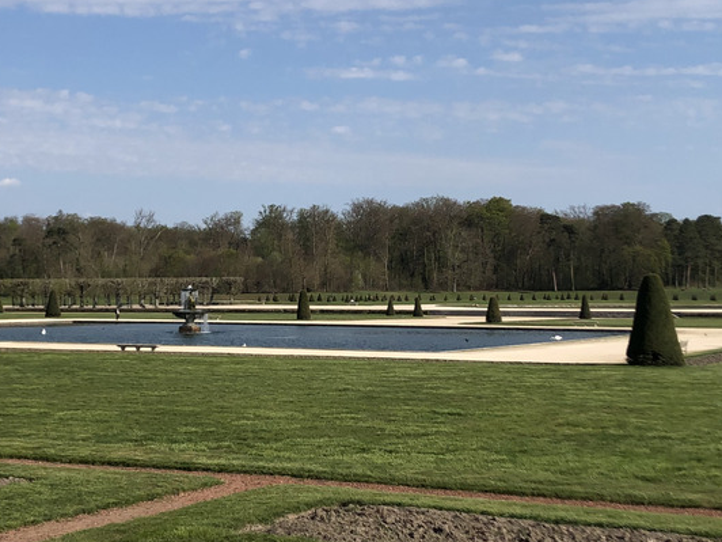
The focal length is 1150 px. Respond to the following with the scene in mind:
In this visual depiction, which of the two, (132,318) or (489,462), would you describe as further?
(132,318)

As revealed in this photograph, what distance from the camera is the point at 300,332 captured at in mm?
42737

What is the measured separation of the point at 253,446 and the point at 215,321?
138 feet

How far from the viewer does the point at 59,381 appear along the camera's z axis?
841 inches

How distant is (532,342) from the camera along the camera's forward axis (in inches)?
1378

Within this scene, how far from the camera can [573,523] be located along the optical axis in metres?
9.41

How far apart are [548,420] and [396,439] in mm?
2855

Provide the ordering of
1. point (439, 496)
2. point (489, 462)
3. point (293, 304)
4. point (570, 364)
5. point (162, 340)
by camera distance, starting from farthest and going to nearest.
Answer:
point (293, 304)
point (162, 340)
point (570, 364)
point (489, 462)
point (439, 496)

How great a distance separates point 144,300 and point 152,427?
64.4 metres

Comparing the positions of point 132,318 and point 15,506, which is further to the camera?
point 132,318

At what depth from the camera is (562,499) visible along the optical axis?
10623 millimetres

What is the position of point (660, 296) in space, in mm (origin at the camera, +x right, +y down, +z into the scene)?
(6346, 546, 25495)

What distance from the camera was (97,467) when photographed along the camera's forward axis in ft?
39.4

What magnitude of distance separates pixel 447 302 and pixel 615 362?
169 ft

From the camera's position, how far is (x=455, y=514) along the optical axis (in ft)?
31.6

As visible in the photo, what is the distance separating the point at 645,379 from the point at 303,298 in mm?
33061

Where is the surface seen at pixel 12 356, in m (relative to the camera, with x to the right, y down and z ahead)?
(-8.54, 2.12, 27.59)

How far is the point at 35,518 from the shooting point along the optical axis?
9285 millimetres

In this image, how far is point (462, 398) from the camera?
18760 mm

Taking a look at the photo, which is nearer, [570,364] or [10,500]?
[10,500]

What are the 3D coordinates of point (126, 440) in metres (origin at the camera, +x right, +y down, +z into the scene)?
(-2.85, 2.06, 13.80)

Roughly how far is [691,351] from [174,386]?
15.0 m

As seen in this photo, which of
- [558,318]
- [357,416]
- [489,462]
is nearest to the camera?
[489,462]
